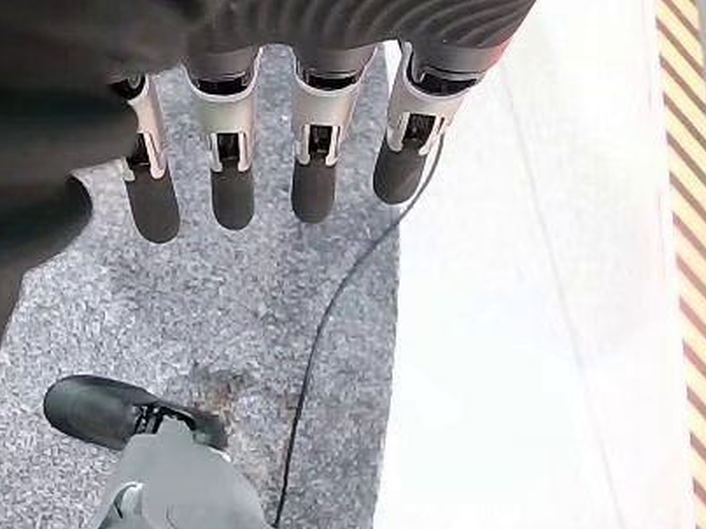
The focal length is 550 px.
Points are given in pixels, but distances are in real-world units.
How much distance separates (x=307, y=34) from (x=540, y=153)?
31.25 inches

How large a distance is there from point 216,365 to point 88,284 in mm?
175

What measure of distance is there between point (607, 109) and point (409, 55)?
0.857 m

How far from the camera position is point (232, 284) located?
65.5cm

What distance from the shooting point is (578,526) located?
0.725 metres

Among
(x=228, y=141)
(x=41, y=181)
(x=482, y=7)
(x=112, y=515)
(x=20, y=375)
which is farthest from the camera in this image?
(x=20, y=375)

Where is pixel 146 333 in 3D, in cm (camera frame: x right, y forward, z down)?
(-23.7, 60.9, 7.9)

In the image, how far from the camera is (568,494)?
0.730 meters

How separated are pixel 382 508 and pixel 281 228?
1.199 ft

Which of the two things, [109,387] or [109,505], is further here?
[109,387]

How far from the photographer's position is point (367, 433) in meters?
0.662

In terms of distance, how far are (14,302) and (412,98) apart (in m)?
0.105

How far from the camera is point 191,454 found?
391 mm

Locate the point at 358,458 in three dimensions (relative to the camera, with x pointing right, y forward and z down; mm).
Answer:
(9, 652, 234)

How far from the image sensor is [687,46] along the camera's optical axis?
38.42 inches

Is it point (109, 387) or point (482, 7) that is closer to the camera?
point (482, 7)

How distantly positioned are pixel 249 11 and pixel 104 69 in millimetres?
35

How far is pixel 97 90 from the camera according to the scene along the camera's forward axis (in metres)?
0.065

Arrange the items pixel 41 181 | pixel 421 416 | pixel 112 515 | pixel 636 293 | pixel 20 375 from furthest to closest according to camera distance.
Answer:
1. pixel 636 293
2. pixel 421 416
3. pixel 20 375
4. pixel 112 515
5. pixel 41 181

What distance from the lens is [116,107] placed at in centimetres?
7.0

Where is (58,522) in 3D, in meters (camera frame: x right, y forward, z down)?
(-0.313, 0.528, 0.277)

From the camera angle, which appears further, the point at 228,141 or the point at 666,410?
the point at 666,410

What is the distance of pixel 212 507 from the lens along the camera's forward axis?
0.298m
